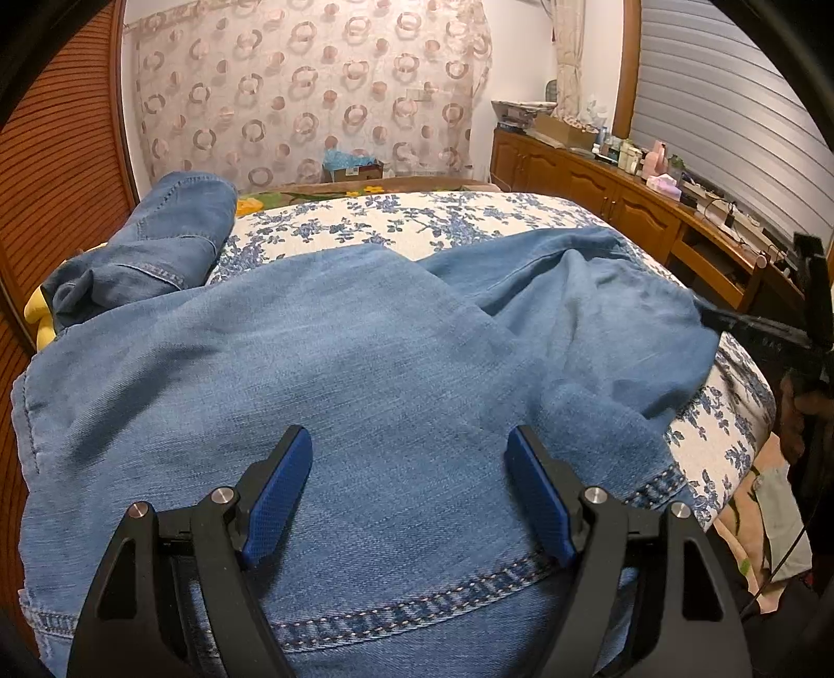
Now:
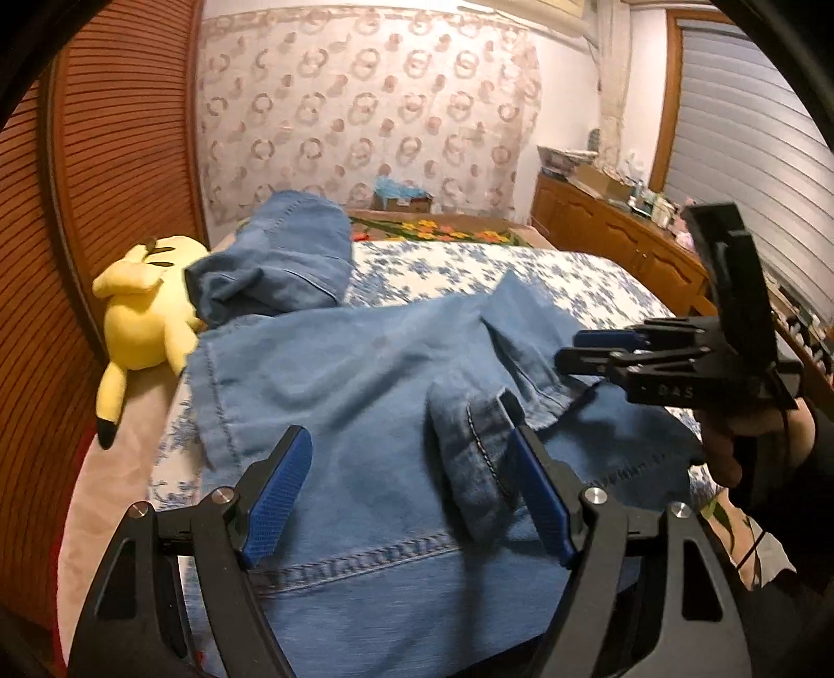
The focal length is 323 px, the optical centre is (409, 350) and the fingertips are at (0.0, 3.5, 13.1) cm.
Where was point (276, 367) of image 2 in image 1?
[75, 384]
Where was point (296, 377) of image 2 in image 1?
[86, 395]
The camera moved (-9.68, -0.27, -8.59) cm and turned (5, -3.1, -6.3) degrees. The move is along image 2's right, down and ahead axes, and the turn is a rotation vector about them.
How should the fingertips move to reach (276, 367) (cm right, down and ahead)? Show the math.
Same point in image 1: (75, 384)
Lens distortion: too large to triangulate
Depth ≈ 20.0 cm
Right of the camera ≈ -8.7 cm
Down from the camera ≈ 1.1 cm
Offset = (right, down, depth) − fingertips = (-8.7, 1.1, 20.0) − (0.0, 3.5, 13.1) = (-8.7, -2.4, 6.9) cm
Between the fingers? no
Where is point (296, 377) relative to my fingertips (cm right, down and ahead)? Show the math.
Same point in image 1: (86, 395)
Lens distortion: too large to triangulate
Depth ≈ 19.7 cm
Right of the camera ≈ -7.2 cm
Down from the camera ≈ 1.7 cm
Offset = (right, down, depth) − fingertips = (-7.2, 1.7, 19.7) − (0.0, 3.5, 13.1) = (-7.2, -1.8, 6.6) cm
Between the fingers? no
